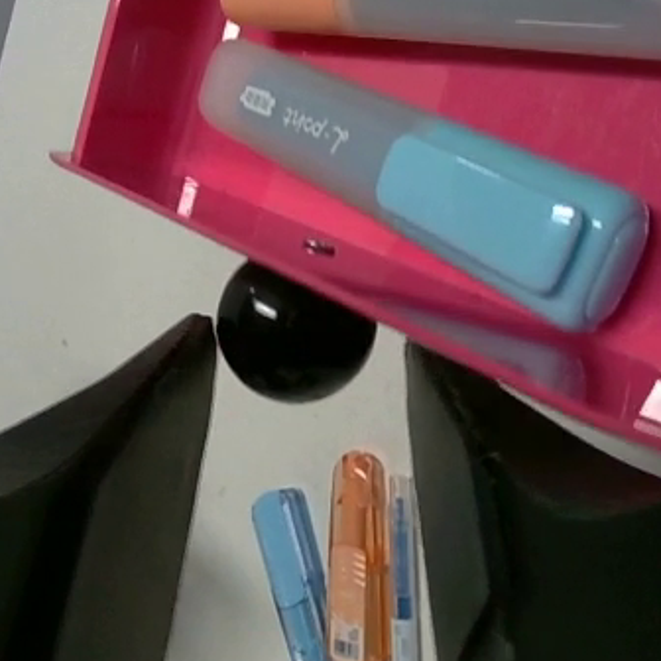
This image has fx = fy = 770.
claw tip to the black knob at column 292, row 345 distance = 1.3 cm
